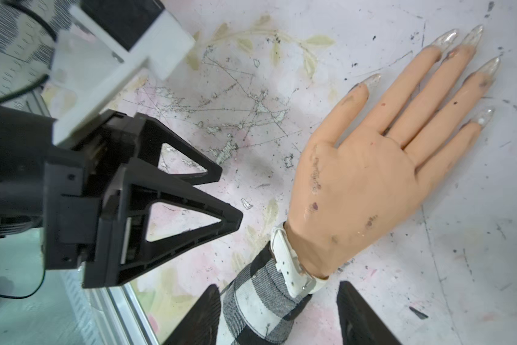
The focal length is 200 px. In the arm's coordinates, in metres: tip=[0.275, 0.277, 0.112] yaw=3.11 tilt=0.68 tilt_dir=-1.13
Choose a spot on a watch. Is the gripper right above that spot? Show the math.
Watch: at (304, 284)
Where the gripper would land: (304, 265)
Gap right in the image ≈ -0.001 m
Gap up in the image ≈ -0.013 m
Image right, in the arm's axes = (cos(yaw), sin(yaw)) = (cos(3.11), sin(3.11)) = (-1.000, 0.032)
Image up, in the arm's axes = (-sin(yaw), cos(yaw)) = (-0.032, -1.000)
Move = gap right × image right + gap up × image up = -0.001 × (-1.000, 0.032) + (-0.013) × (-0.032, -1.000) = (0.001, 0.013) m
Goal = tip + move = (0.275, 0.277) + (0.001, 0.013) = (0.276, 0.290) m
Distance to move = √(0.001² + 0.013²) = 0.013 m
Lined up (within 0.02 m)? 0.013 < 0.02, so yes
